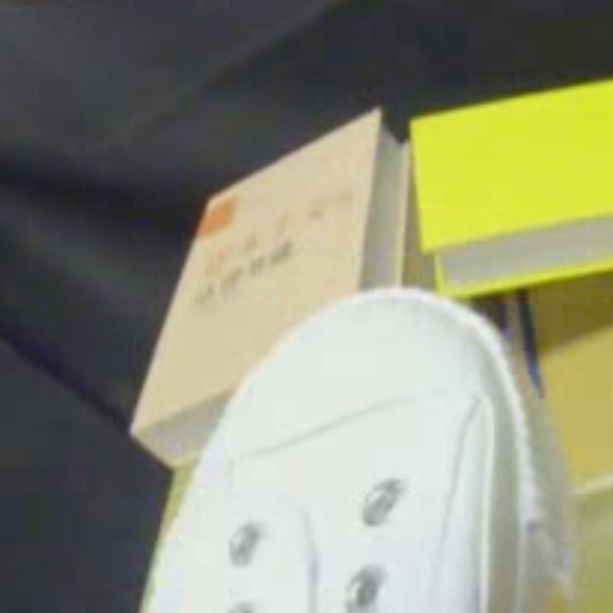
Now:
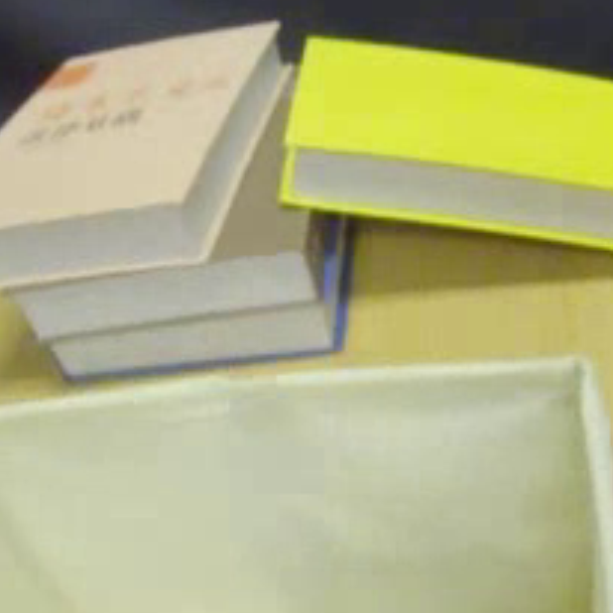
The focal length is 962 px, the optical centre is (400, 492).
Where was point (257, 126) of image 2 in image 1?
[397, 228]
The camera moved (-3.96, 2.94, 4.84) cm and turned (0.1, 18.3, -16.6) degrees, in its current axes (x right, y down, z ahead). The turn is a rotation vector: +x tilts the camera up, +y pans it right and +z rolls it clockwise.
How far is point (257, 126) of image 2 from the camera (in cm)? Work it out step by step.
Same point in image 1: (397, 228)
Lens distortion: too large to triangulate
Depth by eye ≈ 49.9 cm
